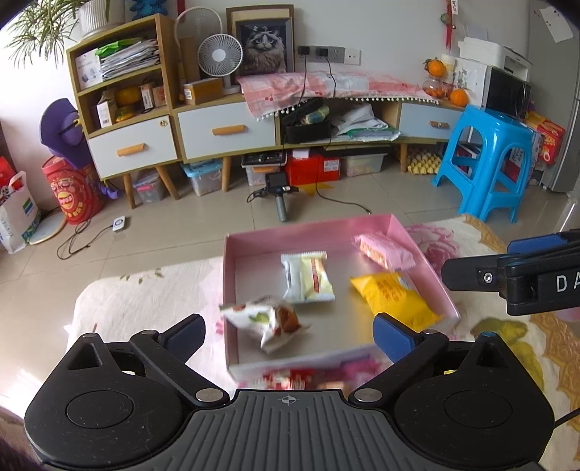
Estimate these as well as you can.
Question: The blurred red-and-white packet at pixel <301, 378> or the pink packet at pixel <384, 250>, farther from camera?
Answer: That would be the pink packet.

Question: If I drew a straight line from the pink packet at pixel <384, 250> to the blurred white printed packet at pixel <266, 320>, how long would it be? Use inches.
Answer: 6.6 inches

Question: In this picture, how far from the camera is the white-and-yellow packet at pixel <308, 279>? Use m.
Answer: Around 0.331 metres.

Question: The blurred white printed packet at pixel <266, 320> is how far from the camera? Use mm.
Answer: Roughly 252 millimetres from the viewpoint.

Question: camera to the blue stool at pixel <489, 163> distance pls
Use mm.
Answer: Depth: 794 millimetres.

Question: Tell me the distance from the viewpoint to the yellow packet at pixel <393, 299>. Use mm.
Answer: Maybe 265 millimetres.

